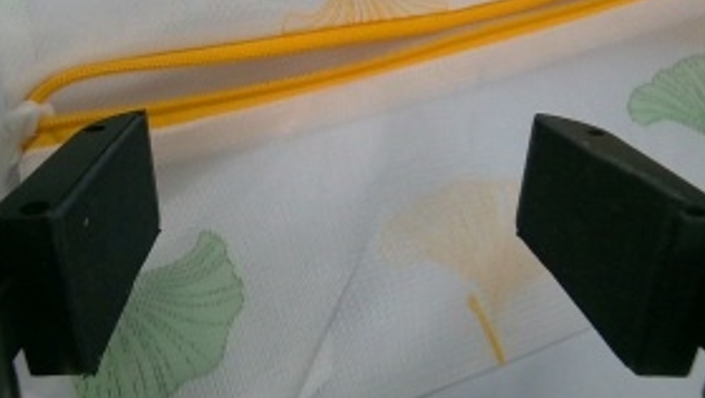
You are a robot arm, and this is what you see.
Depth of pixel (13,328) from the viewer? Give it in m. 0.069 meters
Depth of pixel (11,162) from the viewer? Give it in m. 0.125 meters
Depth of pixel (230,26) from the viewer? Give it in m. 0.153 meters
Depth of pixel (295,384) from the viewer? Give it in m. 0.121 meters
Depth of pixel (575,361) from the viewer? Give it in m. 0.136 meters
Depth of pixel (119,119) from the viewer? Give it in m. 0.092 meters
